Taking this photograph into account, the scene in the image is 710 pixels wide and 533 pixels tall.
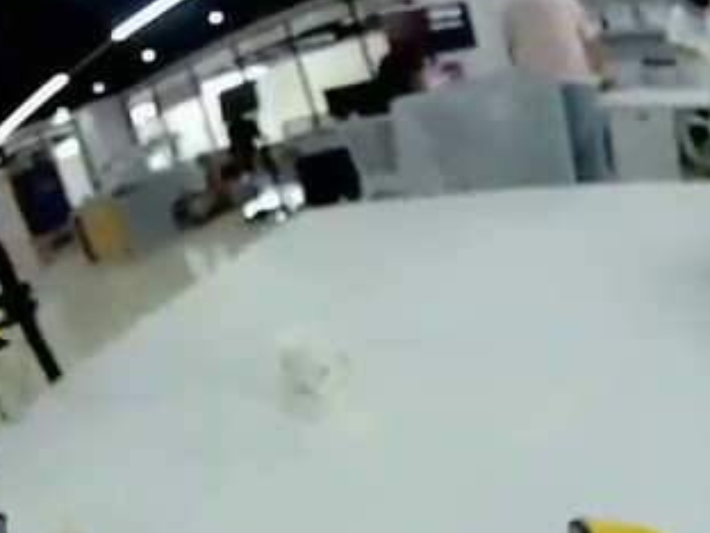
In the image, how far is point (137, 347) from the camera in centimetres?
72.5

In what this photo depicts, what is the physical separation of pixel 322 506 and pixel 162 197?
5.344 m

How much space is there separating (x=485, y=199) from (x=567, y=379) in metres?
0.687

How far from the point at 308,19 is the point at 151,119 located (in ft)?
7.691

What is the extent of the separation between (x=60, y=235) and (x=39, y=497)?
567.0 centimetres

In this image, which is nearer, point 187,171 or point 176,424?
point 176,424

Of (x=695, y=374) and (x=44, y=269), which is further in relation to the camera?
(x=44, y=269)

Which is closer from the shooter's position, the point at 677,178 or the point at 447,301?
the point at 447,301

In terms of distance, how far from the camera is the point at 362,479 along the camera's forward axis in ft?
1.185

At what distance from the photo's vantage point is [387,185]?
2385 millimetres

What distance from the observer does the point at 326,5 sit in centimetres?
543.0

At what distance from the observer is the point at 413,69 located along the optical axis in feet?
9.027

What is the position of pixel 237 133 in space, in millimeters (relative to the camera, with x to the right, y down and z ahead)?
(-1231, -1465, 5010)

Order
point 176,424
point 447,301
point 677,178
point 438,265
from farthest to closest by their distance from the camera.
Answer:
point 677,178, point 438,265, point 447,301, point 176,424

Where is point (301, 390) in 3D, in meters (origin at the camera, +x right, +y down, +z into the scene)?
(-0.049, 0.118, 0.447)

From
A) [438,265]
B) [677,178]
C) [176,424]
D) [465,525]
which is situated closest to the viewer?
[465,525]

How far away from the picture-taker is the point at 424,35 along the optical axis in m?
2.815

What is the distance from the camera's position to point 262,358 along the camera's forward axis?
0.594m

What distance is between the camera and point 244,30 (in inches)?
219.77

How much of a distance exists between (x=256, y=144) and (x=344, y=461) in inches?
204.73

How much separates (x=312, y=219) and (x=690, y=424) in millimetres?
1033

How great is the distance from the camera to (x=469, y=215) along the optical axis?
0.960m

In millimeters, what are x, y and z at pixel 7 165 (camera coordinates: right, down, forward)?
(-4048, -1329, 4590)
